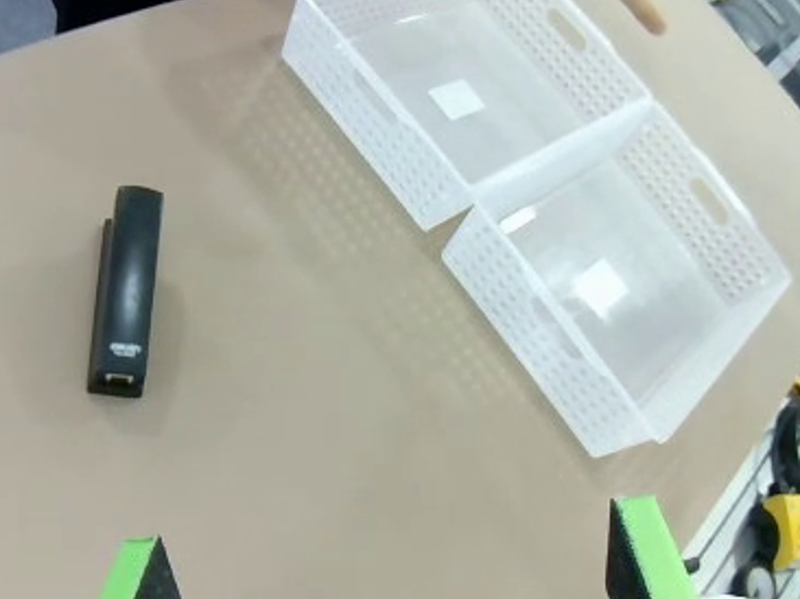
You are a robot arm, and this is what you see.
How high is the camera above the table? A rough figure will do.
44 centimetres
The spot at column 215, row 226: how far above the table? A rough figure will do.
0 centimetres
